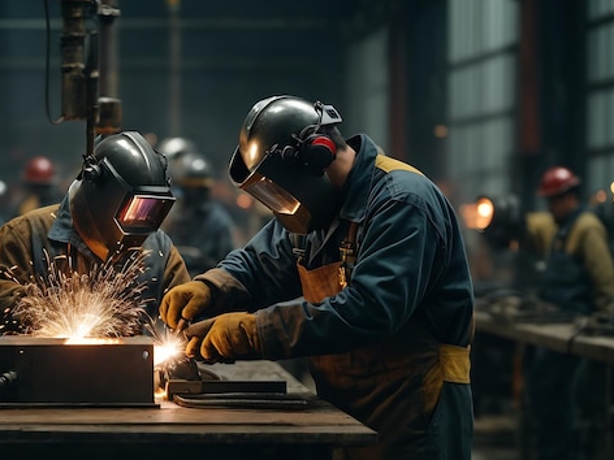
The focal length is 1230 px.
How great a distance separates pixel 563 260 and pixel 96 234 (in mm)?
4399

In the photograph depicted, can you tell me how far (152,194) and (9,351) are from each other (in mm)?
662

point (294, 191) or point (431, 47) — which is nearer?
point (294, 191)

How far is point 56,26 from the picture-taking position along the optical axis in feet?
57.5

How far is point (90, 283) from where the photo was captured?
358 cm

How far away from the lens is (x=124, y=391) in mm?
2978

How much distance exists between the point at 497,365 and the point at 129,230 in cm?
540

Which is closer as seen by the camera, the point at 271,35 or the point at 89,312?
the point at 89,312

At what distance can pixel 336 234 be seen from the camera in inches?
131

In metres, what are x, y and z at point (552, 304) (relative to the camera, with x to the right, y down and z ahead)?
(1.45, 0.44, 7.29)

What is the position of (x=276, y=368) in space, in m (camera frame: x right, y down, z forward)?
(-0.10, 0.45, 3.97)

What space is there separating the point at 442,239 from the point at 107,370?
2.99ft

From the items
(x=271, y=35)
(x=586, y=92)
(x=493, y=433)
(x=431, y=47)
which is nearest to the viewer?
(x=493, y=433)

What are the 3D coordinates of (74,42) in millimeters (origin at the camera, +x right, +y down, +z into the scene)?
(-798, -646, 4230)

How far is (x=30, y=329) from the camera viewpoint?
11.4ft

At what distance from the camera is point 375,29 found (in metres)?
16.4

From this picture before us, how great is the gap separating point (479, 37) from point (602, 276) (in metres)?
5.50

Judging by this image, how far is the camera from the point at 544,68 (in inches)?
418

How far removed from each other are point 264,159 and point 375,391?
0.67 meters

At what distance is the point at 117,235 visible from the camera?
342cm

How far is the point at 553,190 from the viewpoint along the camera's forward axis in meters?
7.52

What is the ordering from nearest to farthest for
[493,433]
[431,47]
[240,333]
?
[240,333] < [493,433] < [431,47]

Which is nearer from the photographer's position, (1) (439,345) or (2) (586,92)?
(1) (439,345)
